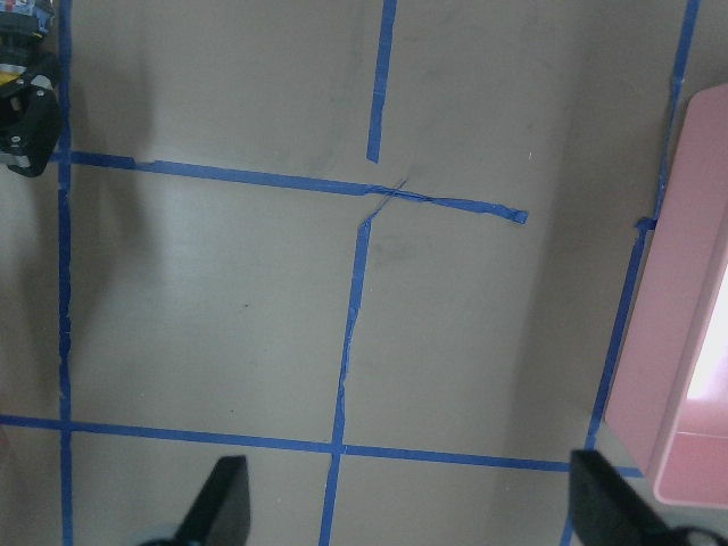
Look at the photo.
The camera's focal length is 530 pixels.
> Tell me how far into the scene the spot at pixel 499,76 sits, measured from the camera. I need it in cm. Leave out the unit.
42.4
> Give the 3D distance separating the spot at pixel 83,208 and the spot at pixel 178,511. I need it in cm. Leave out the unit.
29.1
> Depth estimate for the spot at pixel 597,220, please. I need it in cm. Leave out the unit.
45.3
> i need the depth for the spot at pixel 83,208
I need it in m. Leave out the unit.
0.436
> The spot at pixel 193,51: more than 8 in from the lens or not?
yes
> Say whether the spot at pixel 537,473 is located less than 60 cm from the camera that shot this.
yes
